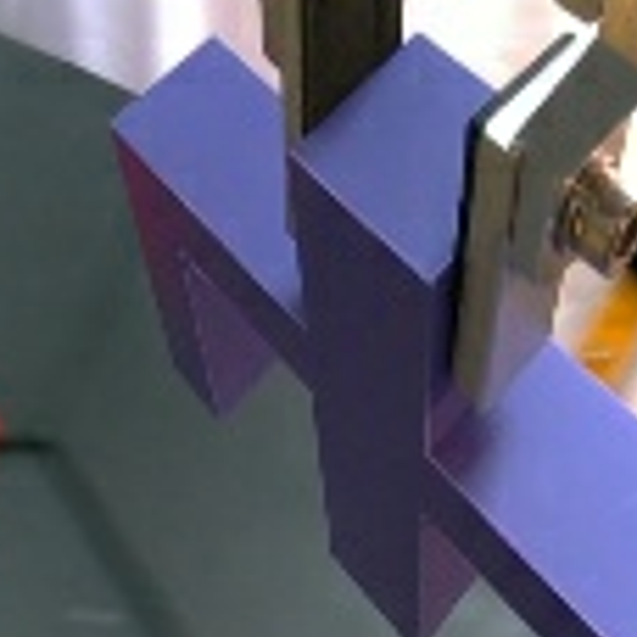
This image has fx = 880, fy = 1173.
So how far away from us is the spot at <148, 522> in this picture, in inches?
22.1 inches from the camera.
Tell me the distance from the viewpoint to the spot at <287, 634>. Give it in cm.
Approximately 51.8 centimeters.
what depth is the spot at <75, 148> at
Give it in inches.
I'd say 25.3 inches.
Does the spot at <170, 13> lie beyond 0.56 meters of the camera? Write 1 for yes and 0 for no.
1
